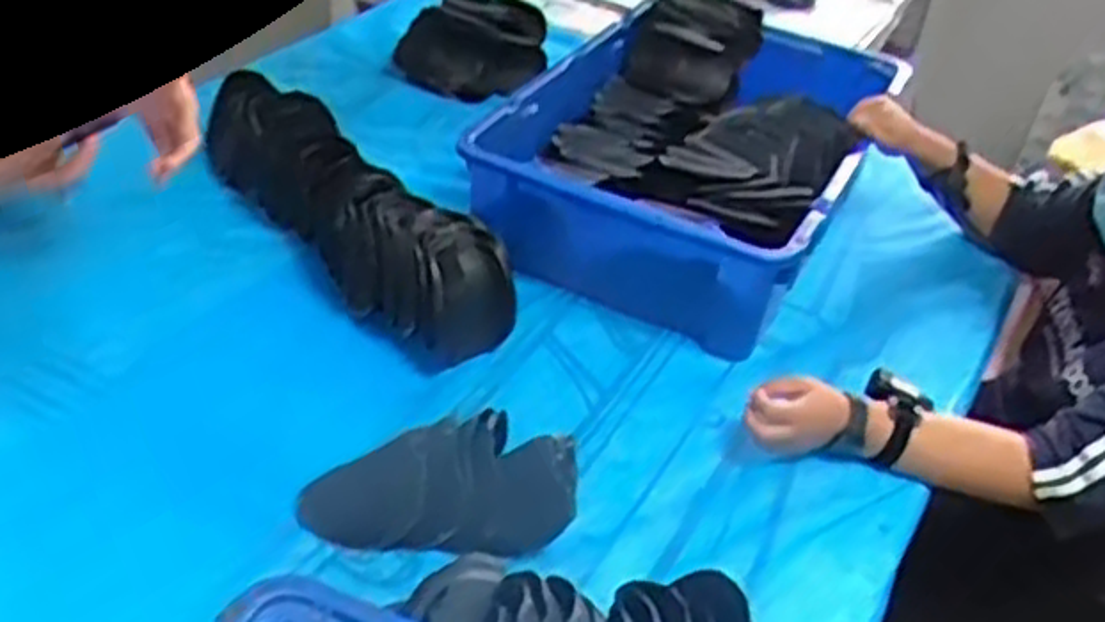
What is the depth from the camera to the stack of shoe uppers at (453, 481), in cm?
106.4
